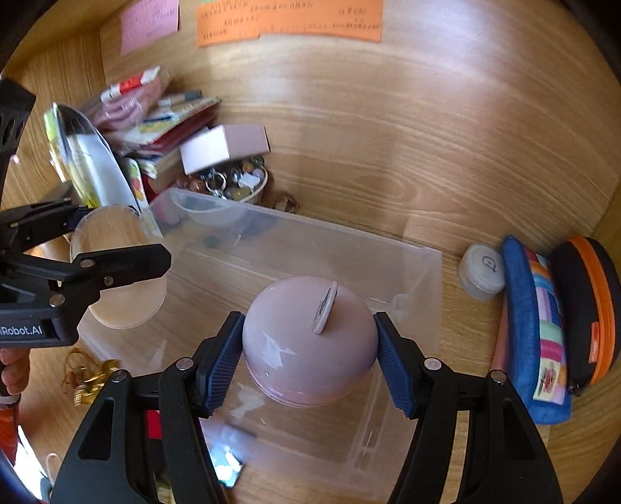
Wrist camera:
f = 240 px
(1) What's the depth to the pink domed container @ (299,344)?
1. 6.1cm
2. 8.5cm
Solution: 2
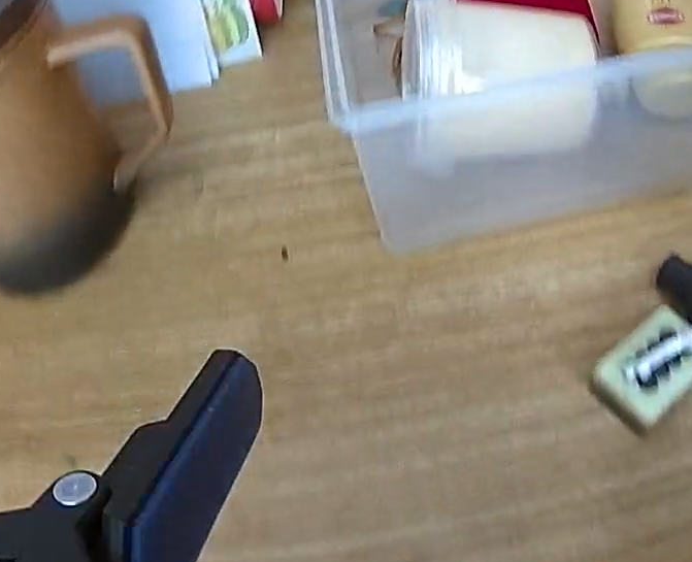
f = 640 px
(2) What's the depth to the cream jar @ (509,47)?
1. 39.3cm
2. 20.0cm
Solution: 2
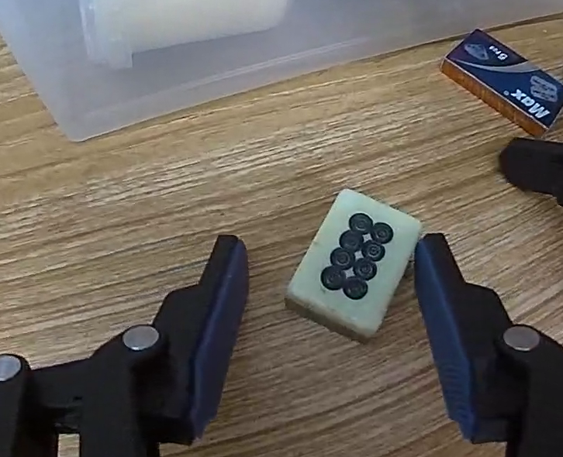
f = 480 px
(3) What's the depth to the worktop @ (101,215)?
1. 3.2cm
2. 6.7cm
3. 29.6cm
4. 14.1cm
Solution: 4
